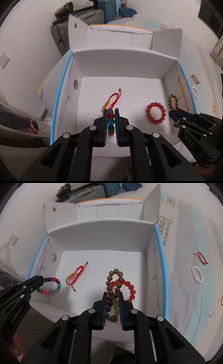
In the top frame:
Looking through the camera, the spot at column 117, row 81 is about 0.297 meters away.
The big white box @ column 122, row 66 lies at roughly 0.259 meters from the camera.
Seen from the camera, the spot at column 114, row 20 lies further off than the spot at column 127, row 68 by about 0.401 meters.
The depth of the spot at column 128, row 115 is 0.247 meters.
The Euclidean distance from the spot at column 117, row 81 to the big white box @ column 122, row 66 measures 0.058 meters.
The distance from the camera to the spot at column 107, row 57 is 0.225 meters.
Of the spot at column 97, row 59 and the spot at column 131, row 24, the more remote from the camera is the spot at column 131, row 24.
